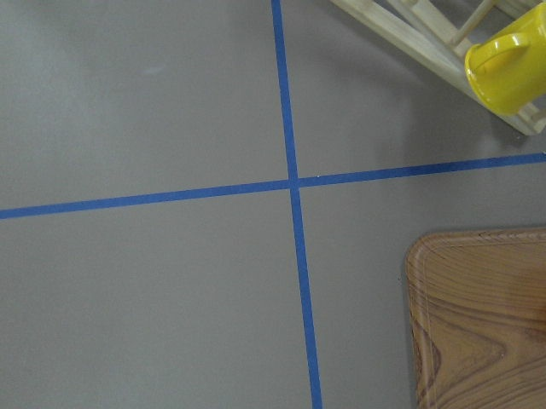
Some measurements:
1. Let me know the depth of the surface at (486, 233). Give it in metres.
That's 0.394 m.
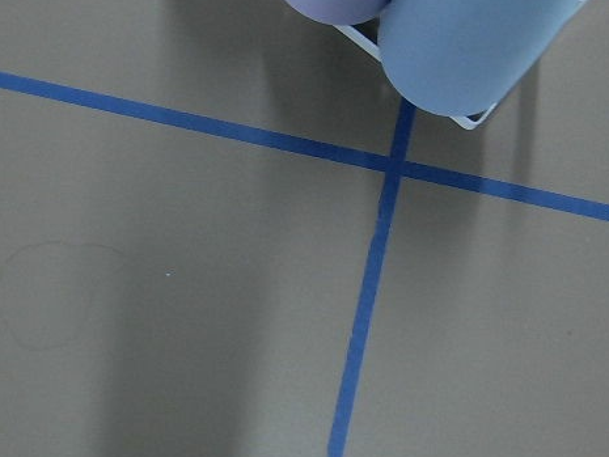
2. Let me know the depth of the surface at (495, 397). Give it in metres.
That's 0.373 m.
